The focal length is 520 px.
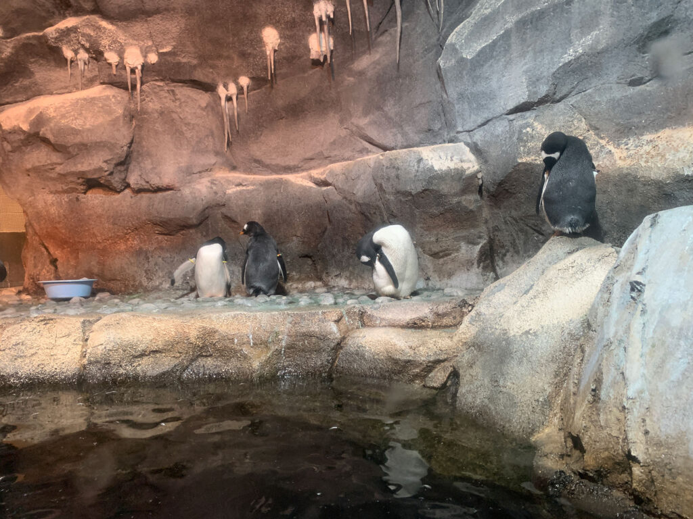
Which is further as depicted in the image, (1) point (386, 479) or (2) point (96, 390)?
(2) point (96, 390)

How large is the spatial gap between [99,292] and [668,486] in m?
6.84

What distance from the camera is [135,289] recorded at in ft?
23.8

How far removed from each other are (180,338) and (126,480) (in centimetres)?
177

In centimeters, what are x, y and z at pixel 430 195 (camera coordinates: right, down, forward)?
(95, -73, 589)

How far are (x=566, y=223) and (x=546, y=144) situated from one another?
731mm

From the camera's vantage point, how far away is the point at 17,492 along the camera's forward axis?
223 centimetres

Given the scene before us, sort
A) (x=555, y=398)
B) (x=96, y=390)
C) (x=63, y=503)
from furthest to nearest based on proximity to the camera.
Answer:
(x=96, y=390), (x=555, y=398), (x=63, y=503)

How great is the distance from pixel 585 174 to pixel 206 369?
136 inches

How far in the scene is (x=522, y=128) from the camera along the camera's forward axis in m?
5.21

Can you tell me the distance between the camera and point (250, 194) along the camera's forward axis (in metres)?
7.21

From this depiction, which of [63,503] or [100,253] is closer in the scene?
[63,503]

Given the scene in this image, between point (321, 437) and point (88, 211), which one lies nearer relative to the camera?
point (321, 437)

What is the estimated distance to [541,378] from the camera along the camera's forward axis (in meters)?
2.86

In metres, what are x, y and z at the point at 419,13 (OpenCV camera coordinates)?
(0.93, -3.17, 6.66)

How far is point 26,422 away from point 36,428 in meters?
0.16

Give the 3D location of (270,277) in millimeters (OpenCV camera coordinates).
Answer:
(-937, 221, 6387)

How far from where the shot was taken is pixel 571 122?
16.0 feet

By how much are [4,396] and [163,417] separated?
1432 mm

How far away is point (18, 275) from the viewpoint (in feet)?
32.7

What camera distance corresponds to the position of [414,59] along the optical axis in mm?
6680

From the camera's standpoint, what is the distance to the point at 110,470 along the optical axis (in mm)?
2482

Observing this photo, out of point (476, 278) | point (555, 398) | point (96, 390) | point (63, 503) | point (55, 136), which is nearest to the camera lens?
point (63, 503)
